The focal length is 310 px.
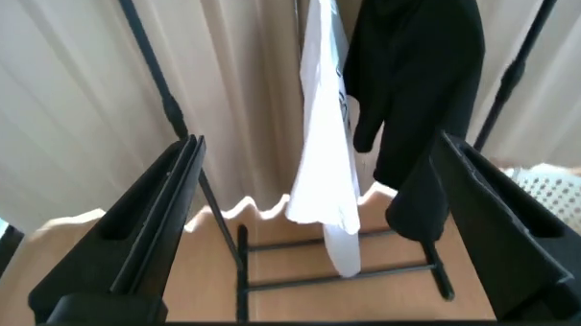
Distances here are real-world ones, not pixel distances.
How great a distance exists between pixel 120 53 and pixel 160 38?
0.361 feet

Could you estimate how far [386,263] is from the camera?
1267 mm

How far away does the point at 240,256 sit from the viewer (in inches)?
53.58

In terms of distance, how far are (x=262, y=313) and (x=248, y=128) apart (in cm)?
71.6

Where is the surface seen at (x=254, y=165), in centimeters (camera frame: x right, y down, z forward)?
(-13.9, 0.8, 124.4)

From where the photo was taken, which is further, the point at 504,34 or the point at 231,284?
the point at 231,284

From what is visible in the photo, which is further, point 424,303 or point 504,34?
point 424,303

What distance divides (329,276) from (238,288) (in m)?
0.37

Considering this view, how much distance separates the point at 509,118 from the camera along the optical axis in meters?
1.09

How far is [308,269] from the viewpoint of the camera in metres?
1.30

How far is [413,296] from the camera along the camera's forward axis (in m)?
1.18

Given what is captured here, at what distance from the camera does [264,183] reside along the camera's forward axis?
1.34 metres

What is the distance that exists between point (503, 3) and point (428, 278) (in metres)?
0.97

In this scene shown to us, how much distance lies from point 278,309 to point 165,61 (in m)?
0.96

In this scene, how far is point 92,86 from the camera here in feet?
2.71

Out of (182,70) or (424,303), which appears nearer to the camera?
(182,70)

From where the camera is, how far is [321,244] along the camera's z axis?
1352 millimetres

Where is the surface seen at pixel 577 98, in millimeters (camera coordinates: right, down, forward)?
(988, -223, 1054)

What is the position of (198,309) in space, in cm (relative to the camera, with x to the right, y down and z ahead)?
(-36.4, 58.1, 124.7)

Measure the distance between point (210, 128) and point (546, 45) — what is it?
1.01m

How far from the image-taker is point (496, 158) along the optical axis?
4.195 ft
